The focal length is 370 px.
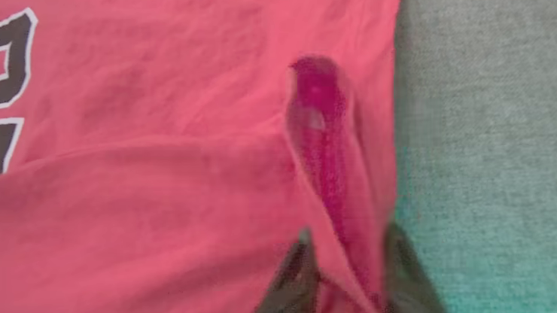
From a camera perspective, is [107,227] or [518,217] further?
[107,227]

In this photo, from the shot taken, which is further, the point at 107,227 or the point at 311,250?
the point at 107,227

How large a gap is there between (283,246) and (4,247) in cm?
8.9

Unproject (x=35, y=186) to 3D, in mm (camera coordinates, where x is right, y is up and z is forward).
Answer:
(-73, -10, 124)

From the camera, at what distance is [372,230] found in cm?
8.8

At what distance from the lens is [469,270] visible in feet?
0.280

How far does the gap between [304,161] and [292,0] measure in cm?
6.9

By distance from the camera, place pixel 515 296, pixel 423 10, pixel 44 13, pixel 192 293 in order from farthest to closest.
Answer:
pixel 44 13, pixel 423 10, pixel 192 293, pixel 515 296

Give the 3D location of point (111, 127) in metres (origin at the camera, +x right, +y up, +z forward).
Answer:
(-0.054, 0.009, 0.134)

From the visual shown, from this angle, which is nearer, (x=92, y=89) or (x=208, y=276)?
(x=208, y=276)

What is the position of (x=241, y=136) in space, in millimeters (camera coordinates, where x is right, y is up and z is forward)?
(-11, 6, 114)

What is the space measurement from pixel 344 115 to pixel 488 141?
4.2 centimetres

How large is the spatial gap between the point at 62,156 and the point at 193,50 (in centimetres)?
5.4

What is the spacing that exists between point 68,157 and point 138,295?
4.9 centimetres

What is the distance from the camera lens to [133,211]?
0.375ft

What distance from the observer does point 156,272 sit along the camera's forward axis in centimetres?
10.3

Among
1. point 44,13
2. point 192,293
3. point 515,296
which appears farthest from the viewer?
point 44,13

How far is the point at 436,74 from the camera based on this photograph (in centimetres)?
11.3

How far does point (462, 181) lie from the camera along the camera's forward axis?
9.6cm

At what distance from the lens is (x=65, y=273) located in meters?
0.113

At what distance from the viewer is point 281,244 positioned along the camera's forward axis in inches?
3.90

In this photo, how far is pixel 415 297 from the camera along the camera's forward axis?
6.7cm

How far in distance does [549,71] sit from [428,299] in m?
0.083
